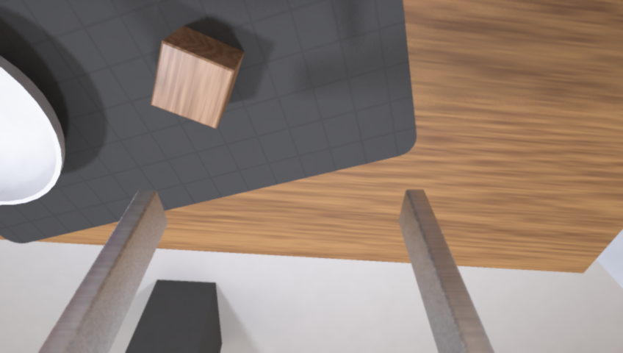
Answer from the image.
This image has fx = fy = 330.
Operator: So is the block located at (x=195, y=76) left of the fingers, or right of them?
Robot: Left
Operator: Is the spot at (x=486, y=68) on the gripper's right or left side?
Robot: Right
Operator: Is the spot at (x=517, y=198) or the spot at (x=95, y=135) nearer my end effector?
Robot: The spot at (x=95, y=135)
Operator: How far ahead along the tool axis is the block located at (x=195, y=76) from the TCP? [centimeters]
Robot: Approximately 7.6 centimetres
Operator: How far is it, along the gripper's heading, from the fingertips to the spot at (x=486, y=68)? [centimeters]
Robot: Approximately 11.6 centimetres
